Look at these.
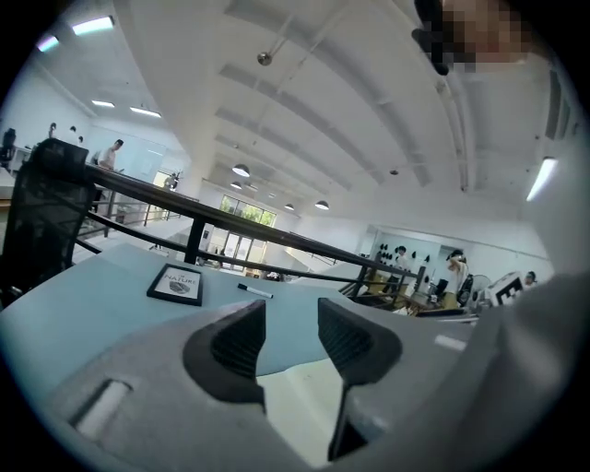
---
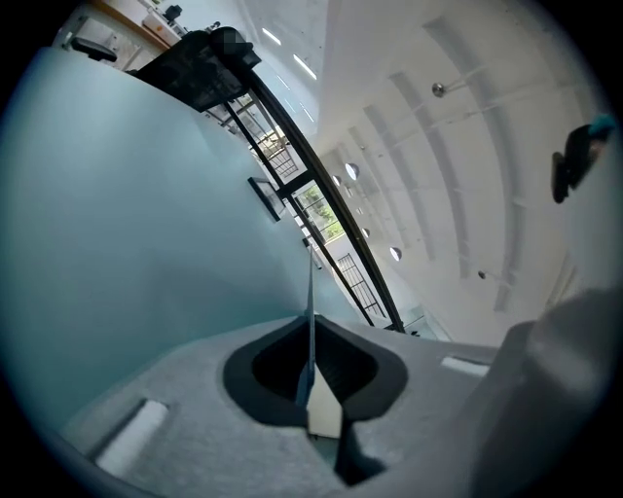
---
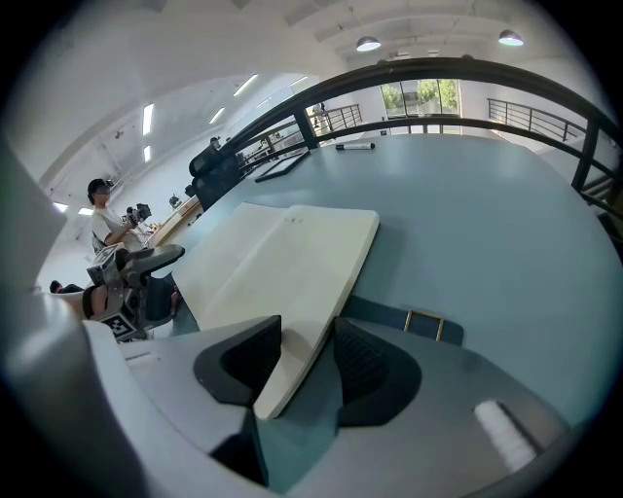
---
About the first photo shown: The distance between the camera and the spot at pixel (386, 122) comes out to 6.3 ft.
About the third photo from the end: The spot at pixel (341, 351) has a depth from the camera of 0.2 ft.
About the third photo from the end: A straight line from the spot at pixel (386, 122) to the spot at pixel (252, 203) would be 18.4 ft long.
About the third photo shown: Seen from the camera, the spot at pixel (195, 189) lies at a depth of 3.3 ft.
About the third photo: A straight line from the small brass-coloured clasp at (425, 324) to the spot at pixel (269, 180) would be 1.7 ft long.
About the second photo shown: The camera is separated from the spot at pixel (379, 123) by 9.5 ft.
